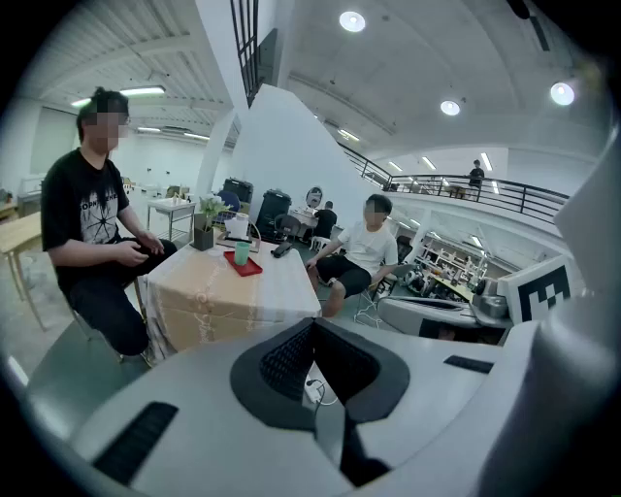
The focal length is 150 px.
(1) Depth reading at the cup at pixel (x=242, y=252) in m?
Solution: 0.58 m
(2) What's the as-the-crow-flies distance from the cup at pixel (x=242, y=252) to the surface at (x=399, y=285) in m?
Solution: 3.86 m
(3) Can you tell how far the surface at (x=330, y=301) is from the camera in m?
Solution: 1.07 m
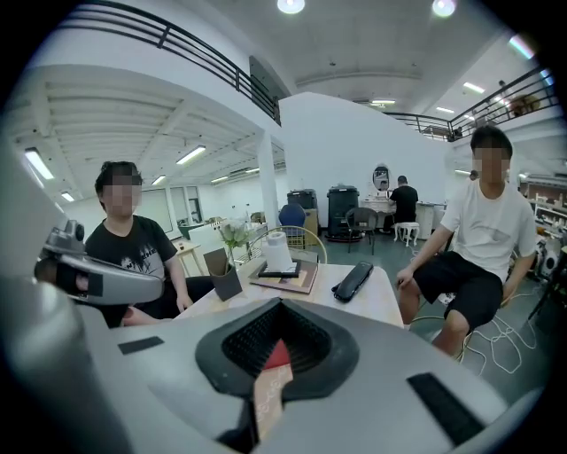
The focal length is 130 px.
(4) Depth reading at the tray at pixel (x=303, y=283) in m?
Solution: 0.42 m
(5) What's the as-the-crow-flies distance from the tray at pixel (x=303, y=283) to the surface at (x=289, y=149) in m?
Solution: 3.29 m
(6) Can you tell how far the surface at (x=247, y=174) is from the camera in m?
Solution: 4.45 m
